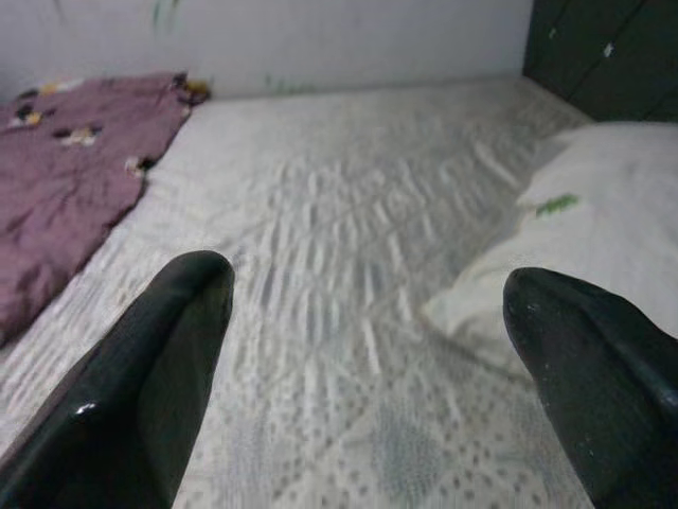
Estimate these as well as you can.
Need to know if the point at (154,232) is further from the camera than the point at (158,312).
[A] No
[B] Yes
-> B
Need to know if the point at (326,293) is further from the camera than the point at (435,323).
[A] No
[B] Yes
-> B
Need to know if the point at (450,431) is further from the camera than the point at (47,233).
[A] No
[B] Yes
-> A
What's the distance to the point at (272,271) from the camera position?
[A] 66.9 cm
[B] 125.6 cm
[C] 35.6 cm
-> A
